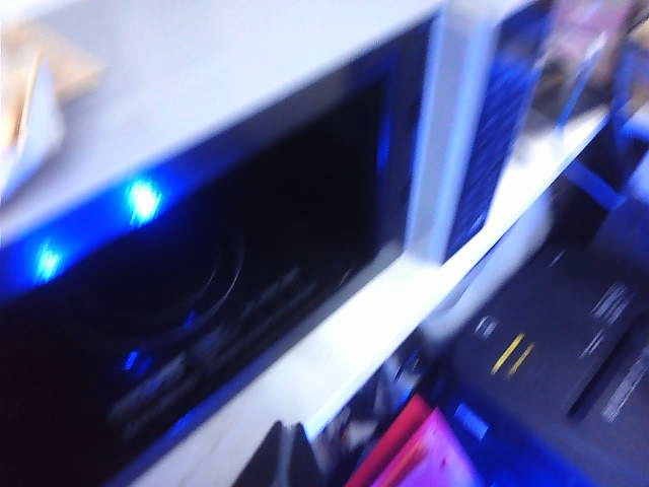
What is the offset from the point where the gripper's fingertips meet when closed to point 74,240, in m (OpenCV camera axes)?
(-0.088, -0.039, 0.079)

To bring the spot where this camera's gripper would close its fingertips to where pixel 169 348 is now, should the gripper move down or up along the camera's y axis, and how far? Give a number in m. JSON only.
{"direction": "down", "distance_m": 0.045}

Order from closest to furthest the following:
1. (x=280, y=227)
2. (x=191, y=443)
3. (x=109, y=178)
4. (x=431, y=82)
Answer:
(x=109, y=178)
(x=431, y=82)
(x=191, y=443)
(x=280, y=227)

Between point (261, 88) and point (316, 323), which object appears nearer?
point (261, 88)

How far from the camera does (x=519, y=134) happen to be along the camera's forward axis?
58.3 cm

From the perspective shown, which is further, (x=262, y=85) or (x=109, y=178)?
(x=262, y=85)

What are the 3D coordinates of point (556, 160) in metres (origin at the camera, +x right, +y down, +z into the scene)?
(0.275, -0.103, 0.571)

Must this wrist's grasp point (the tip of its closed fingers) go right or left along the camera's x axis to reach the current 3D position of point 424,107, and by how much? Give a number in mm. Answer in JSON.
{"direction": "right", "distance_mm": 71}

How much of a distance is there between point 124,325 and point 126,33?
23.3cm

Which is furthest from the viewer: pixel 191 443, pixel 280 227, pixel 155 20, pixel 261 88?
pixel 280 227

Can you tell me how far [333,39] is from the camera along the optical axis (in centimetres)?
23.4

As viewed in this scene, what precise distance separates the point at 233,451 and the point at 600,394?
508mm

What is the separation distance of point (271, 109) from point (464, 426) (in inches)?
24.58

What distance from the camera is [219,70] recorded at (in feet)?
0.710

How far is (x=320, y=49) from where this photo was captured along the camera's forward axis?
22.8 centimetres

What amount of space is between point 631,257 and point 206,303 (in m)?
0.673

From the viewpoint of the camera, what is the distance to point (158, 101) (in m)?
0.200

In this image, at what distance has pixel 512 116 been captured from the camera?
349mm

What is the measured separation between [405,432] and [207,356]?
1.112 ft

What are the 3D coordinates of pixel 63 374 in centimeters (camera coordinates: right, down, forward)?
(-20.4, 9.8, 35.0)

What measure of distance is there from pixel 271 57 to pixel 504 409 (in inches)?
22.31

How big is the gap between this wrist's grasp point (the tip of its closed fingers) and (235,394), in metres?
0.306

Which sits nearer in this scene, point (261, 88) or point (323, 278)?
point (261, 88)

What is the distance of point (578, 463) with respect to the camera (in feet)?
1.881

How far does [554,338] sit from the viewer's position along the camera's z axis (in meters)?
0.679

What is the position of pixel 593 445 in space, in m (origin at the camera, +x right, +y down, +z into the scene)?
(0.328, 0.254, 0.583)

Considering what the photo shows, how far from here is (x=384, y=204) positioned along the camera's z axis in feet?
1.202
